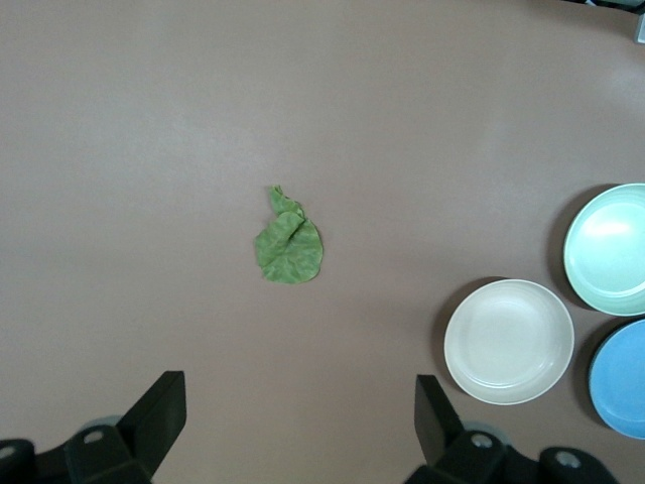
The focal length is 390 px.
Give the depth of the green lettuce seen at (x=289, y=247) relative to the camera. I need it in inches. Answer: roughly 23.2 inches
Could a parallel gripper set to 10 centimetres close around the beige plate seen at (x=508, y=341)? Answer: no
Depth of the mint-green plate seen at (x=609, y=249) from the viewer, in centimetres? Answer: roughly 58.9 centimetres
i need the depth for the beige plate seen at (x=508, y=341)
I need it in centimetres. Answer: roughly 60.8 centimetres
